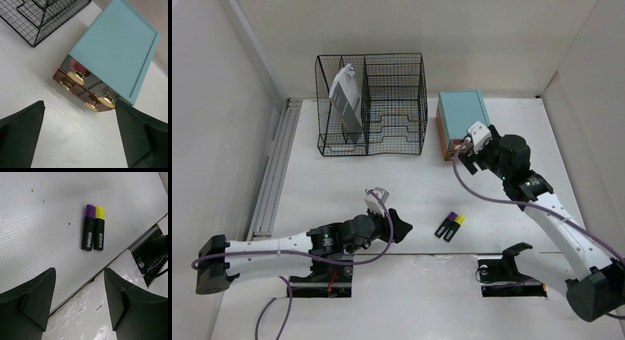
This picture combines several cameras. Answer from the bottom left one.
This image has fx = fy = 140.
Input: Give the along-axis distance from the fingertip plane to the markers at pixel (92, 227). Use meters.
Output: 0.162 meters more.
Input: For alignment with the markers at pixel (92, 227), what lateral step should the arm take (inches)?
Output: 0.9 inches right to line up with the markers at pixel (92, 227).
